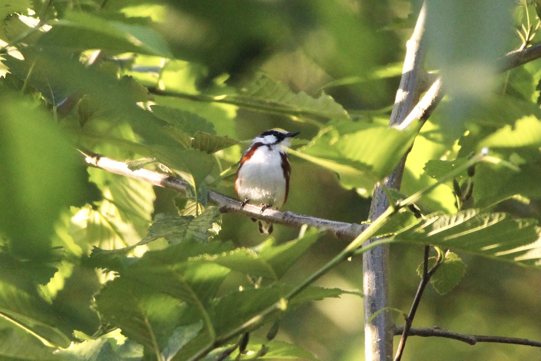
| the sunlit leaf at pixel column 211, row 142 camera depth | 76.1cm |
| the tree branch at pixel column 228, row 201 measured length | 25.1cm |
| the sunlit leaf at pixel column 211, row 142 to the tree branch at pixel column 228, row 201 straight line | 6.4cm |
